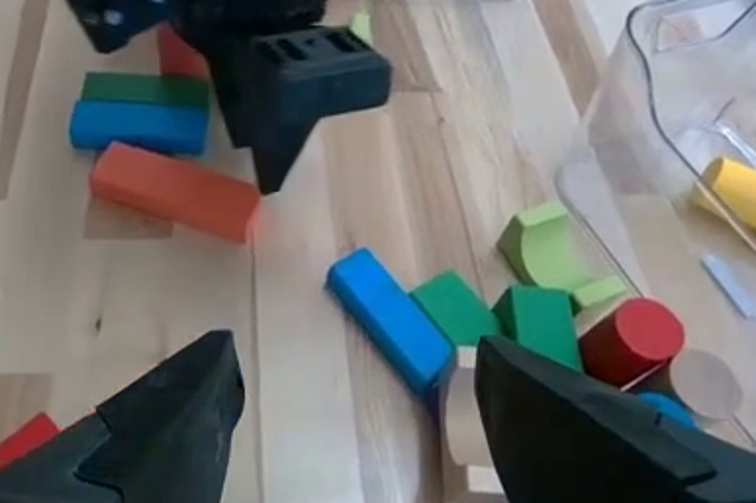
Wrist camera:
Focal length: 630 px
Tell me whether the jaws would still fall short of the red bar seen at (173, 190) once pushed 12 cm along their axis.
yep
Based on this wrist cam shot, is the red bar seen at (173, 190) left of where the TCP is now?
yep
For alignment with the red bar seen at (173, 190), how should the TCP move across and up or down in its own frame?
left: 8.1 cm, then down: 3.4 cm
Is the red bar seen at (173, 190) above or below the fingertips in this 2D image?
above
